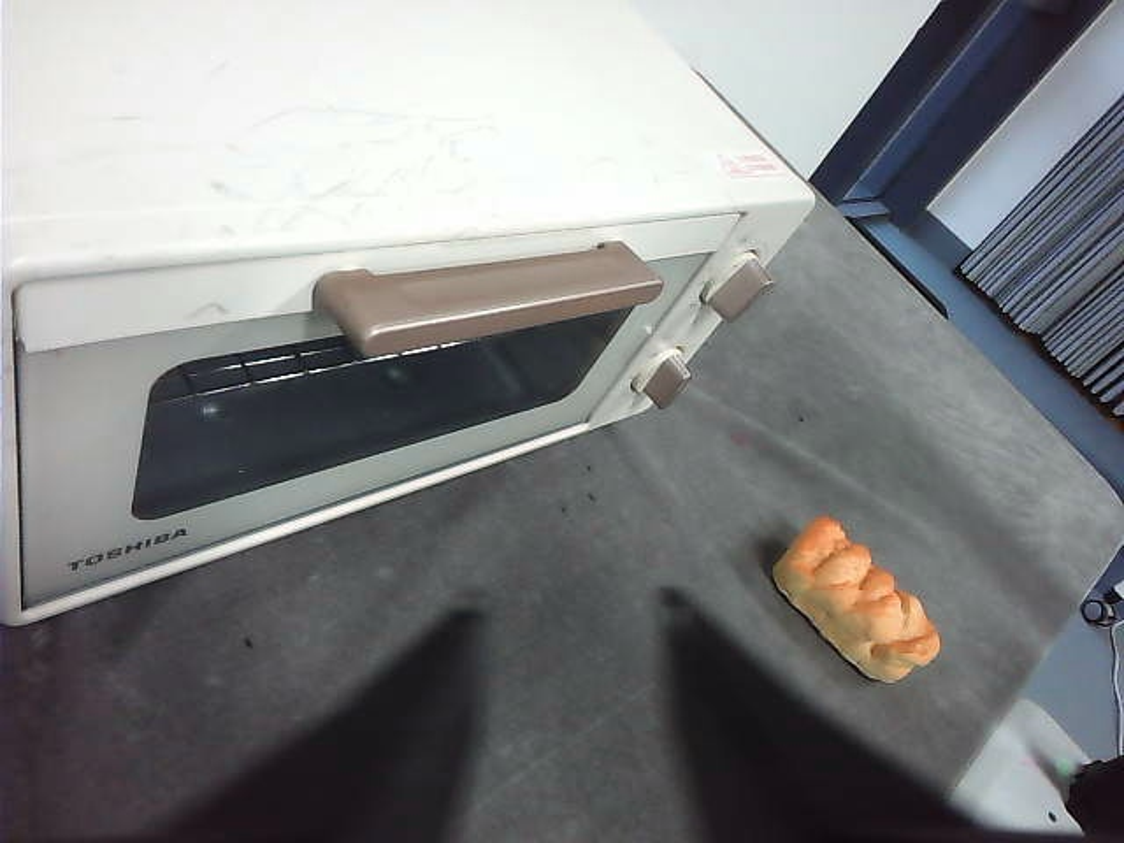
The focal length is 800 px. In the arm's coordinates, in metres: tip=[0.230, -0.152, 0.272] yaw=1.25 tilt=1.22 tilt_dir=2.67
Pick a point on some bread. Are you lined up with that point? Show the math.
Bread: at (859, 596)
Where the gripper would land if lowered straight down: below the picture
Gap right in the picture ≈ 0.274 m
Gap up in the picture ≈ 0.216 m
Picture right, in the arm's axes = (cos(yaw), sin(yaw)) = (cos(1.25), sin(1.25)) = (0.315, 0.949)
Picture up, in the arm's axes = (-sin(yaw), cos(yaw)) = (-0.949, 0.315)
Move = gap right × picture right + gap up × picture up = 0.274 × (0.315, 0.949) + 0.216 × (-0.949, 0.315) = (-0.119, 0.328) m
Goal = tip + move = (0.230, -0.152) + (-0.119, 0.328) = (0.111, 0.176) m
Distance to move = √((-0.119)² + 0.328²) = 0.349 m
Lined up (within 0.02 m)? 0.349 ≥ 0.02, so no
